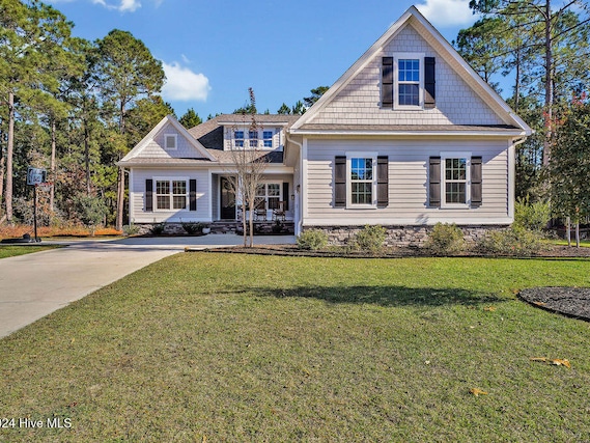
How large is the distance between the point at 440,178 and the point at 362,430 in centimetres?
1141

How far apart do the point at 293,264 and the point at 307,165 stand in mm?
4493

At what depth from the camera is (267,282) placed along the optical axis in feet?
21.8

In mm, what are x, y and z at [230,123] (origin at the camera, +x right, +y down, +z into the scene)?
(-3625, -5529, 21084)

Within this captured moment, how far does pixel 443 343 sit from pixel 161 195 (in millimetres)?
17636

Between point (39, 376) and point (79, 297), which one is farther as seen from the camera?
point (79, 297)

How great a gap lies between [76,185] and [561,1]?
32.6m

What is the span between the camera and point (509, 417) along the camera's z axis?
234 cm

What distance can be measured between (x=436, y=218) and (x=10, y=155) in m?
21.8

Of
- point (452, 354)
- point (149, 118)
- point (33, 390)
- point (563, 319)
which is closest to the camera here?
point (33, 390)

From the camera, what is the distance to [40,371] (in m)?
3.14

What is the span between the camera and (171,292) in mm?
5955

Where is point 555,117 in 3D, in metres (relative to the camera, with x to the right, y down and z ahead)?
(4.30, -1.71, 5.96)

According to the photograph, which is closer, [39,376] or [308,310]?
[39,376]

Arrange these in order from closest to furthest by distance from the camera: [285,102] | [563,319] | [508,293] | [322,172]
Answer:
[563,319]
[508,293]
[322,172]
[285,102]

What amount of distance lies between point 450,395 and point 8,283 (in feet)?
25.6

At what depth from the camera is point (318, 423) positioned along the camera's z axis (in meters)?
2.32

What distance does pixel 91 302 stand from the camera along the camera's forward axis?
5.50 meters

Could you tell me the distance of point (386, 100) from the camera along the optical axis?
1237 centimetres

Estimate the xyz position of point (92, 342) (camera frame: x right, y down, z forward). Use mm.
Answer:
(-2039, 1226, 3804)

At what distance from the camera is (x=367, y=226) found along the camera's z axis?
459 inches

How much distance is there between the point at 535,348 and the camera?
11.3 feet

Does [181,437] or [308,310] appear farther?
[308,310]
